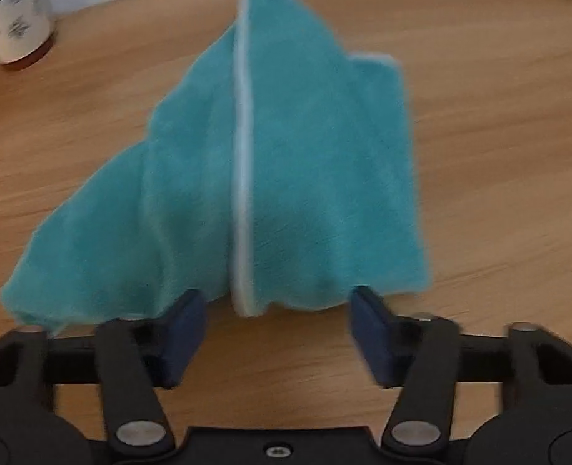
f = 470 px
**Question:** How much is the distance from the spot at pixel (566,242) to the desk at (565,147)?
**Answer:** Somewhere around 3.0 in.

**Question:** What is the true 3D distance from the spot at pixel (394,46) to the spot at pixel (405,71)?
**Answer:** Estimated: 1.2 in.

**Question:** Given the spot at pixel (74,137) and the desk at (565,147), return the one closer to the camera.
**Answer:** Going with the desk at (565,147).

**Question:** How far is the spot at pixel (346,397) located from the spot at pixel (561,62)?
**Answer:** Close to 12.0 in.

